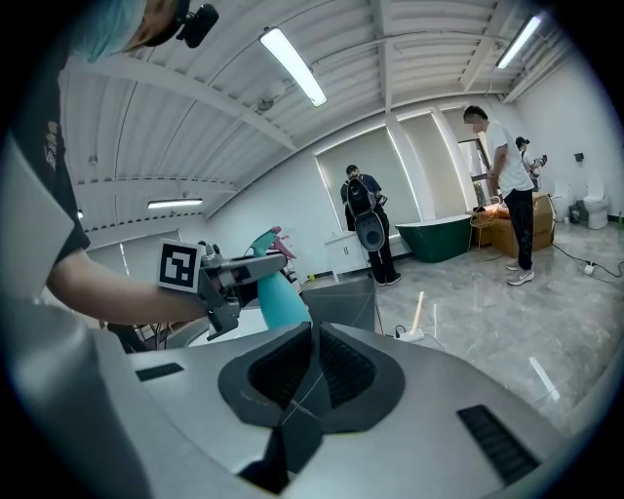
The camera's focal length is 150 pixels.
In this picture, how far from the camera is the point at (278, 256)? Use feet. Around 0.8 ft.
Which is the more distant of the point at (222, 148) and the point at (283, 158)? I'd go with the point at (283, 158).
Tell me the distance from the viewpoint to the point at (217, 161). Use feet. It's roughly 7.5 ft from the lens.
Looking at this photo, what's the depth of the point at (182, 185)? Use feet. It's about 7.3 ft away.
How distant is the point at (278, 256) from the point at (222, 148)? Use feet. Looks like 9.7 ft.
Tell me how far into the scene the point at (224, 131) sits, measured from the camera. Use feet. Roughly 5.5 ft.
